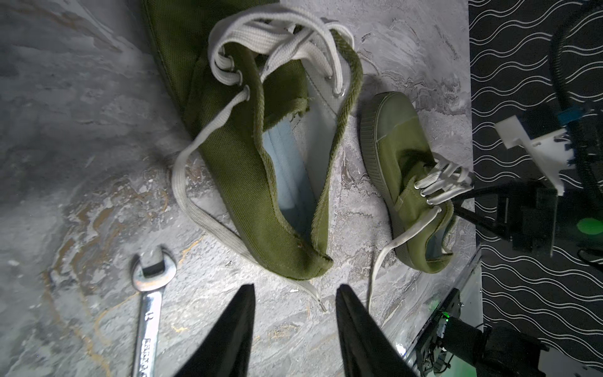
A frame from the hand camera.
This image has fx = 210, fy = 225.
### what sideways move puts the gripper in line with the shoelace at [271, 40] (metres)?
Should be 0.014 metres to the left.

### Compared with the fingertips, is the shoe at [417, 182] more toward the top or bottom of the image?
The shoe at [417, 182] is closer to the top edge than the fingertips.

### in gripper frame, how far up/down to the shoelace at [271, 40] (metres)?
Shift 0.099 metres up.

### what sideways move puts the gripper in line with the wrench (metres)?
Should be 0.102 metres to the left.

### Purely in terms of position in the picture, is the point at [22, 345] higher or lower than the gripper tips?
The point at [22, 345] is lower in the picture.

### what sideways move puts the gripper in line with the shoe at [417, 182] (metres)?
Should be 0.162 metres to the right.

